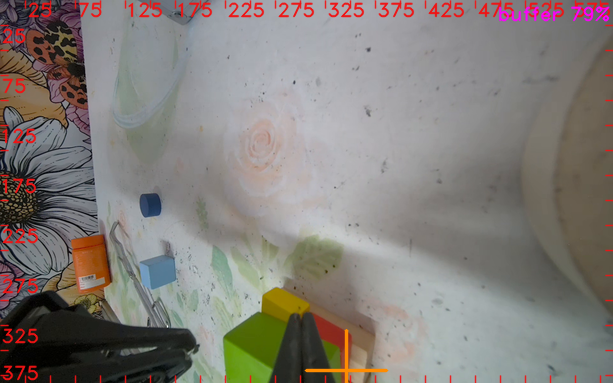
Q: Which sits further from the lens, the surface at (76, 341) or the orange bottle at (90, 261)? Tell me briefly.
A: That would be the orange bottle at (90, 261).
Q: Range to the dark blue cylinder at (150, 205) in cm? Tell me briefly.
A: Estimated at 28.6 cm.
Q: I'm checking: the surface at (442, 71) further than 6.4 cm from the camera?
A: Yes.
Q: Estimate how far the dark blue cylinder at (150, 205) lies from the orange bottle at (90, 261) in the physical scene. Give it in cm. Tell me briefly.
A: 31.5 cm or so.
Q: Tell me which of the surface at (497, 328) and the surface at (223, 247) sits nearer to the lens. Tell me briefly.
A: That's the surface at (497, 328).
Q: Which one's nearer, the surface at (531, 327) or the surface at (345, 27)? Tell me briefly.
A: It looks like the surface at (531, 327) is nearer.
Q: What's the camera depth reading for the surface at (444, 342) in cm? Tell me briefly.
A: Maybe 11.0 cm.
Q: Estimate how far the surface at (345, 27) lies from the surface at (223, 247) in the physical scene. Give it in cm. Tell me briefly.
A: Around 19.6 cm, point to point.
